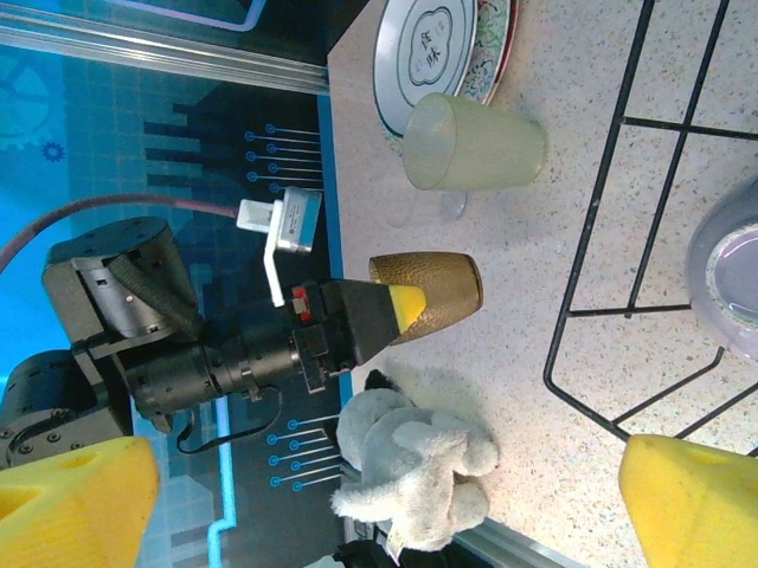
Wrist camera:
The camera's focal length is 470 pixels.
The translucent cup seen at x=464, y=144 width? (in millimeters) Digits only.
69
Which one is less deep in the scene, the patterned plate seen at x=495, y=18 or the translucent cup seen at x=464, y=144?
translucent cup
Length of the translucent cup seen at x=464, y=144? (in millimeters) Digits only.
128
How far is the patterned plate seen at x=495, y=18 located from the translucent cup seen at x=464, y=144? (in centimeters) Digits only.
17.6
